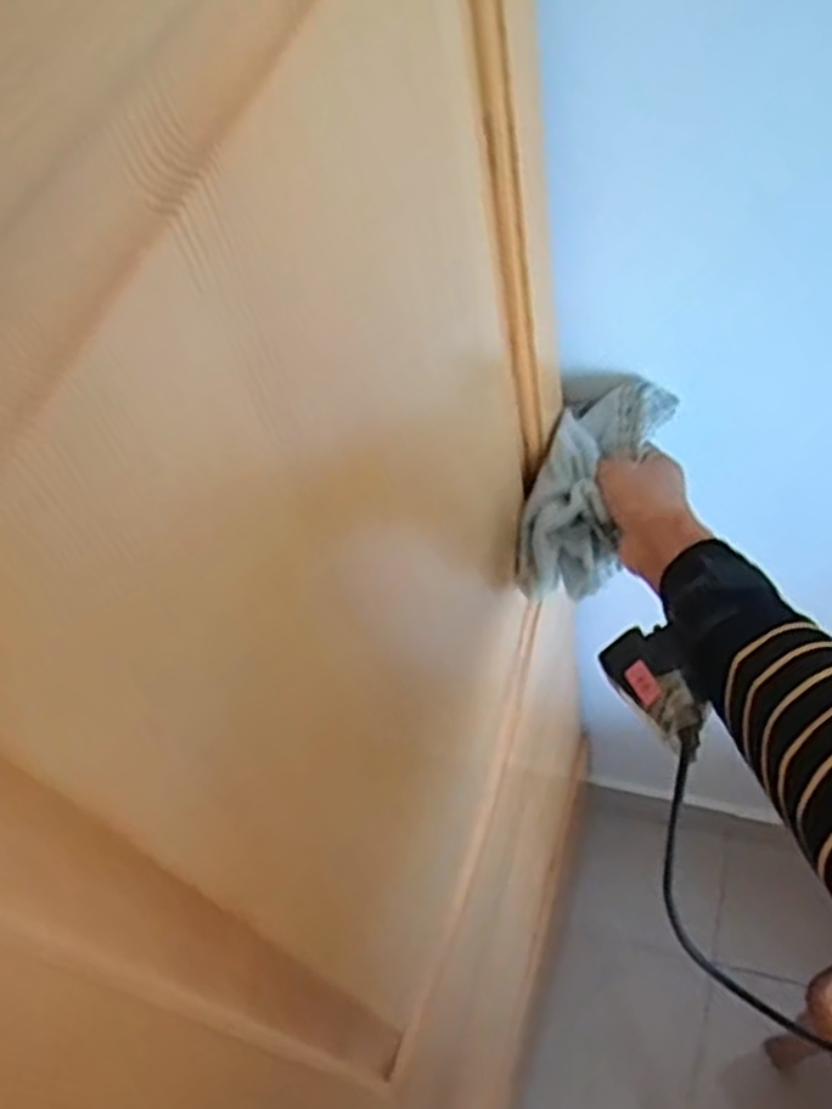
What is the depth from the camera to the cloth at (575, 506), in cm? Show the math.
Edge pixels: (628, 373), (548, 597)
Actual span across the view ≈ 16.0 cm
Apparent span = √((628 − 548)² + (597 − 373)²) = 238 px
Focal length ≈ 970 px
Depth = focal length × actual span / apparent span = 970 × 16.0 / 238 = 65.2 cm
